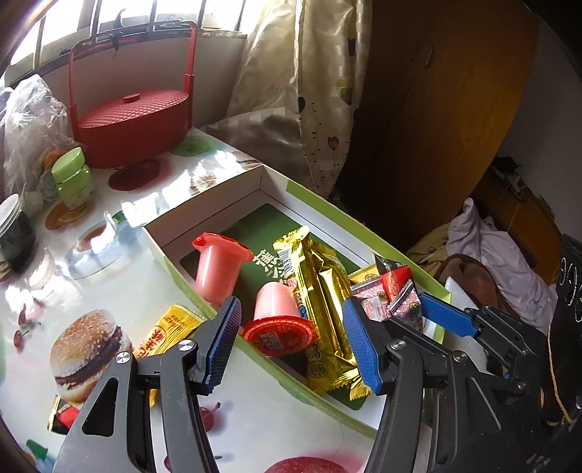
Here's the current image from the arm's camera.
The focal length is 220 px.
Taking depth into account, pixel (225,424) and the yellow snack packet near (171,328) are 2.9 inches apart.
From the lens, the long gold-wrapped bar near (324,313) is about 6.0 inches away.
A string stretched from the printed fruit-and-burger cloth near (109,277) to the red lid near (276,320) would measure 6.2 inches.
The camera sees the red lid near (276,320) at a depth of 4.7 inches.
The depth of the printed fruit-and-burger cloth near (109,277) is 5.9 inches.
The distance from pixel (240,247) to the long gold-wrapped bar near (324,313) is 3.0 inches.
